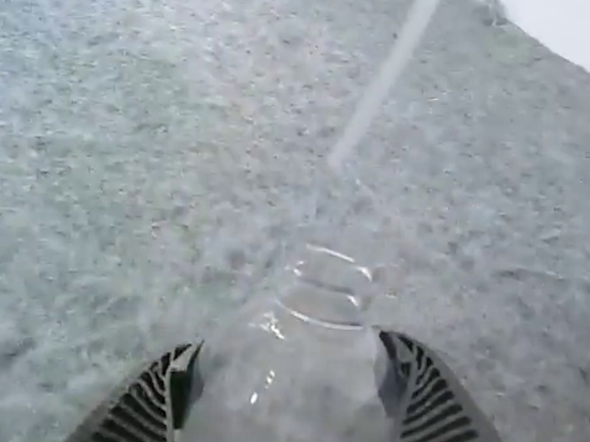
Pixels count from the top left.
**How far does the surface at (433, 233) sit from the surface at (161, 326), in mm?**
157

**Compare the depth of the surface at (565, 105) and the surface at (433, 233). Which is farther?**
surface at (565, 105)

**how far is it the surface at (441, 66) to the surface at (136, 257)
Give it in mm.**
303

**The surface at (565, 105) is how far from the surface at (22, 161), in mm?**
406

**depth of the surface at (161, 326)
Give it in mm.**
214

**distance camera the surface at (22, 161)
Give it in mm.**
257

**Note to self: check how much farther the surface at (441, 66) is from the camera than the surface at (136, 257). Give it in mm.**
203

